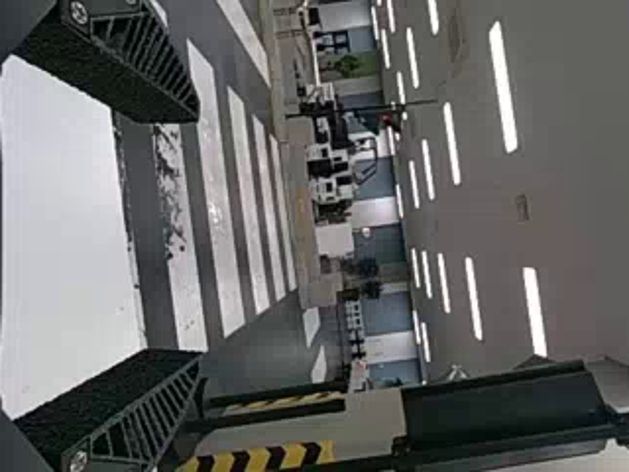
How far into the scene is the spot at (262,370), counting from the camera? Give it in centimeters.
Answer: 405.5 centimeters.
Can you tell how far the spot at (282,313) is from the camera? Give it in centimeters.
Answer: 524.4 centimeters.
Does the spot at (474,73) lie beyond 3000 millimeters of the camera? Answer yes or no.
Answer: Yes.
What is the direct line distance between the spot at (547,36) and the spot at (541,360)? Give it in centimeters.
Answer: 261.2 centimeters.
